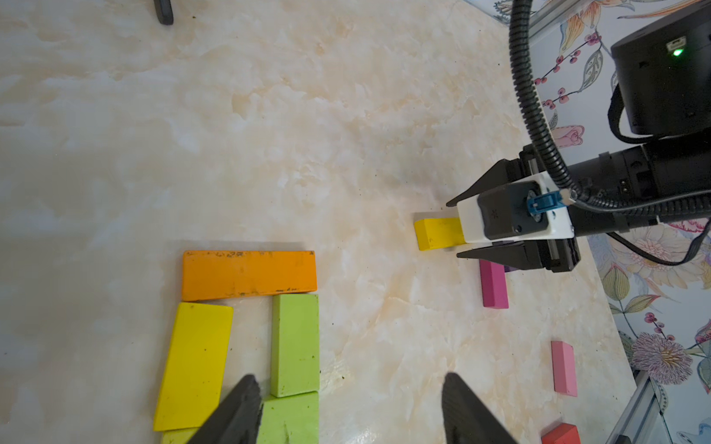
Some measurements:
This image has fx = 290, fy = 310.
[INFO] depth to the yellow bar located at (193, 364) (metres): 0.160
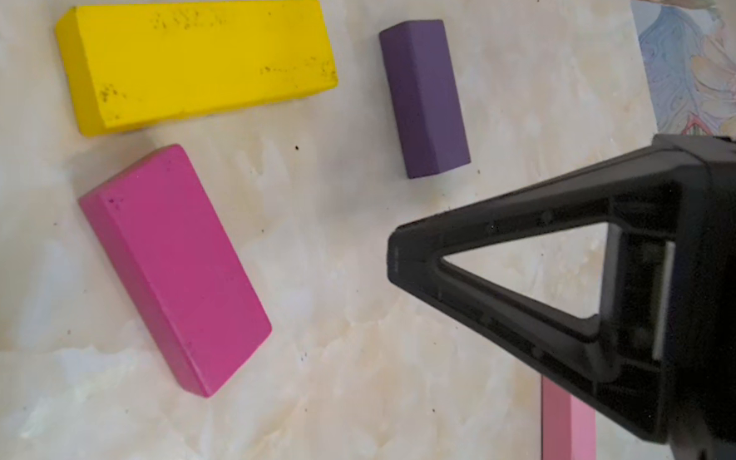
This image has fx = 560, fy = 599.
[INFO] depth to the magenta block located at (173, 269) (metres): 0.142
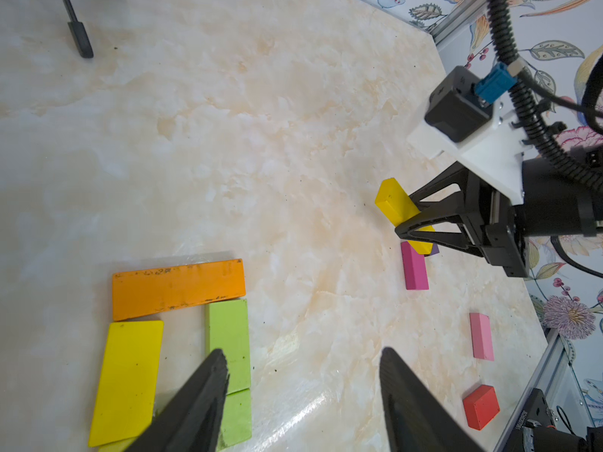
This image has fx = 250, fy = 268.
[INFO] depth to the orange bar located at (177, 287) (metres): 0.182
